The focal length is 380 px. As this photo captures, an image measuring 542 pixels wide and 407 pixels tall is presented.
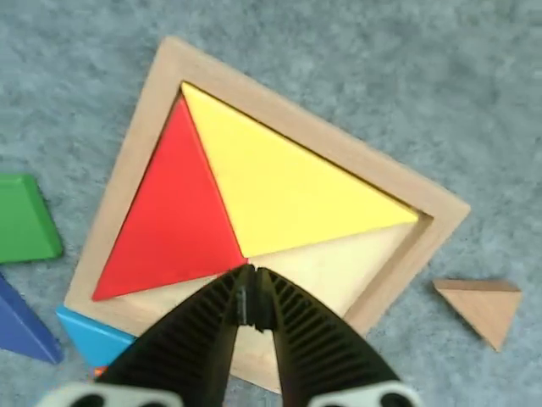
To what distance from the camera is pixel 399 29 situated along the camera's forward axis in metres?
0.12

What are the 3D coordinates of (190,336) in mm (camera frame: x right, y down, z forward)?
(-21, 32, 91)

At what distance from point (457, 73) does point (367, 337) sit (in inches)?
4.67

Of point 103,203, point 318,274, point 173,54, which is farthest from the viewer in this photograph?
point 318,274

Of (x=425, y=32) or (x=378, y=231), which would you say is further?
(x=378, y=231)

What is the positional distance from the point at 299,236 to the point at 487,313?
3.39 inches

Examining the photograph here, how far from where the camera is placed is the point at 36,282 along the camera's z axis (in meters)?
0.17

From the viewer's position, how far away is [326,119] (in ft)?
0.45

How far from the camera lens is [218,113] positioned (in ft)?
0.41

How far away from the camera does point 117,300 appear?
6.56 inches

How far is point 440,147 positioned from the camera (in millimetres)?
140

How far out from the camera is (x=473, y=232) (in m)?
0.15

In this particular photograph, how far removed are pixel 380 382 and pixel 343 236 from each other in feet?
0.26

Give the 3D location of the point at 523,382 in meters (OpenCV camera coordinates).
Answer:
(0.120, 0.088, 0.188)

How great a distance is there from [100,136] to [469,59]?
0.13m

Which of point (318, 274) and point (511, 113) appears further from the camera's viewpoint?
point (318, 274)

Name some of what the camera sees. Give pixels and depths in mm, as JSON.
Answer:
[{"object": "wood-coloured triangle", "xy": [482, 307], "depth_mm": 157}, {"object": "red triangle", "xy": [174, 217], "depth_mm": 143}, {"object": "square wooden tray", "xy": [128, 173], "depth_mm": 135}]

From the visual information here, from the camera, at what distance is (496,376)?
0.613 feet
